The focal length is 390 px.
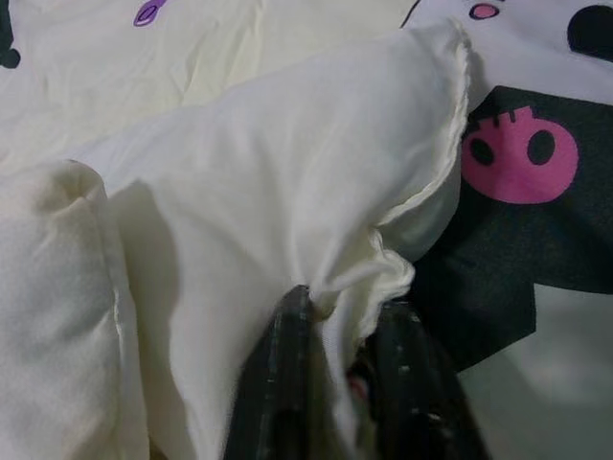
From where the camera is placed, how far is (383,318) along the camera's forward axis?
3.50 inches

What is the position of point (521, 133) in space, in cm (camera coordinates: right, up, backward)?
(7.0, 3.2, -13.1)

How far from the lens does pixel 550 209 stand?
0.121m

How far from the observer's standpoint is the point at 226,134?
13.4 cm

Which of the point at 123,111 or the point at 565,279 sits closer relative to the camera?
the point at 565,279

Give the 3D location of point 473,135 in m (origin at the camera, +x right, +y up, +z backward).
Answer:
(0.056, 0.033, -0.137)

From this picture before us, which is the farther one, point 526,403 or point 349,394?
point 526,403

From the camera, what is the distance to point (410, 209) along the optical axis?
0.327ft

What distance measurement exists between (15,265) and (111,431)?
0.136ft

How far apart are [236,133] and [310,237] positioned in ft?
0.173

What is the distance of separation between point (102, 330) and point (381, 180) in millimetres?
74

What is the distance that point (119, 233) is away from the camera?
0.113m

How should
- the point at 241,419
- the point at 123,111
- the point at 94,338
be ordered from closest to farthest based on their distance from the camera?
the point at 241,419 < the point at 94,338 < the point at 123,111

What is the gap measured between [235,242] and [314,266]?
0.026 meters

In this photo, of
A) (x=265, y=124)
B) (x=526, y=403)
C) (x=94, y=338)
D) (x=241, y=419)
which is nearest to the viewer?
(x=241, y=419)

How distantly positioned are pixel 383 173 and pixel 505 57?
0.267 ft

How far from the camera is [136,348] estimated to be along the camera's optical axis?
0.093 meters

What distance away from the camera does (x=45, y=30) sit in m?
0.364

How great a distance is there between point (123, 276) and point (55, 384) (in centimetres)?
2.7

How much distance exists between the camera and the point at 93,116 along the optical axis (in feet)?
0.927

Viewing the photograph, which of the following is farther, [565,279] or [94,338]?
[565,279]

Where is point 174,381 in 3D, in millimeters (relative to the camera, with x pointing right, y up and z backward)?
(-33, -36, -94)

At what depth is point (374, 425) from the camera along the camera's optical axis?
7.7cm
